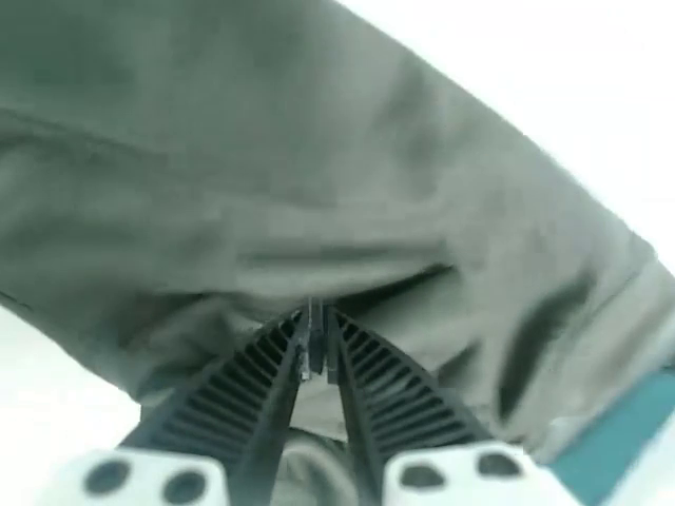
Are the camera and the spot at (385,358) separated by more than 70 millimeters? yes
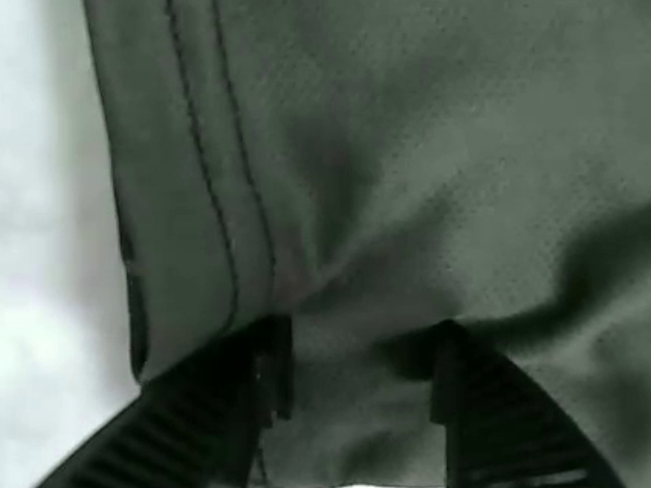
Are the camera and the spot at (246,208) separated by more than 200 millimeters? no
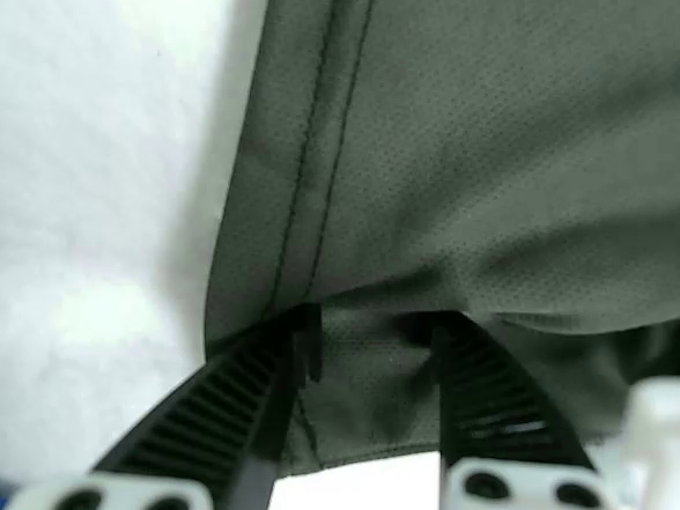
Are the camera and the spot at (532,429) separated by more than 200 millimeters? no
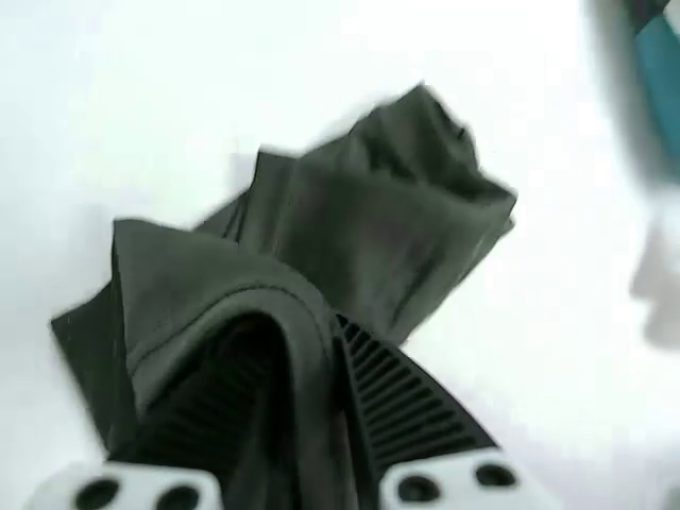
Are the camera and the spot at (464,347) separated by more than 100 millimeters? yes
